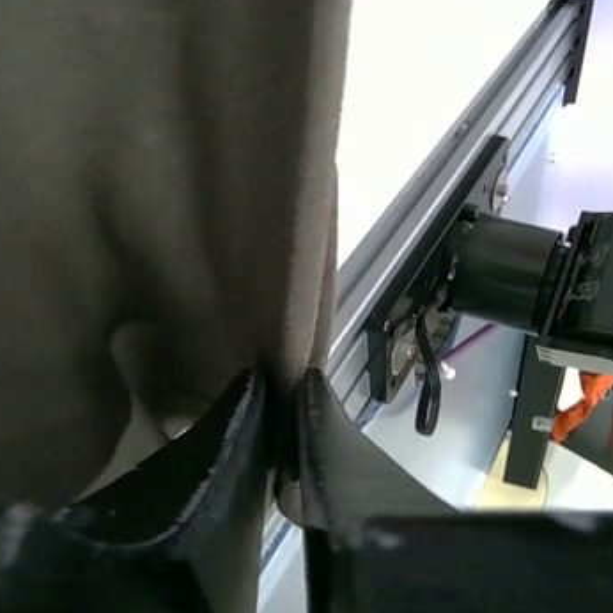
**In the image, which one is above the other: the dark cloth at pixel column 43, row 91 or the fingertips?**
the dark cloth at pixel column 43, row 91

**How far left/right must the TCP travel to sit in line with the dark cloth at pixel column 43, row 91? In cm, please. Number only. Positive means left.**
5.0

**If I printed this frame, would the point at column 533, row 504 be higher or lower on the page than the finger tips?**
lower

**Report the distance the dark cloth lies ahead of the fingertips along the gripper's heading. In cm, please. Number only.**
4.1

